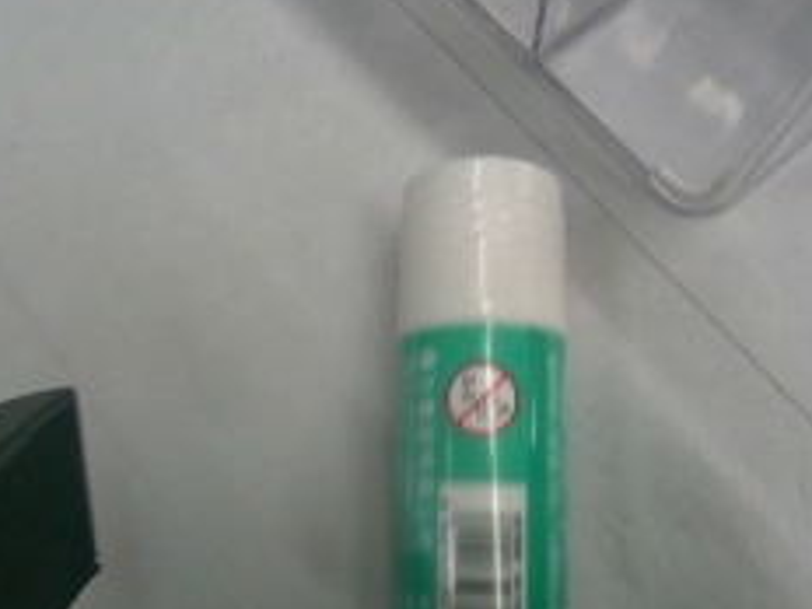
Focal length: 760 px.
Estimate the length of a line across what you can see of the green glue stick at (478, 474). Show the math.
Actual size ≈ 2.3 cm
Endpoints: (400, 474), (565, 474)
Apparent size = 565 − 400 = 165 px
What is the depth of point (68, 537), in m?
0.083
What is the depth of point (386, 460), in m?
0.129
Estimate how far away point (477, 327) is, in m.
0.106
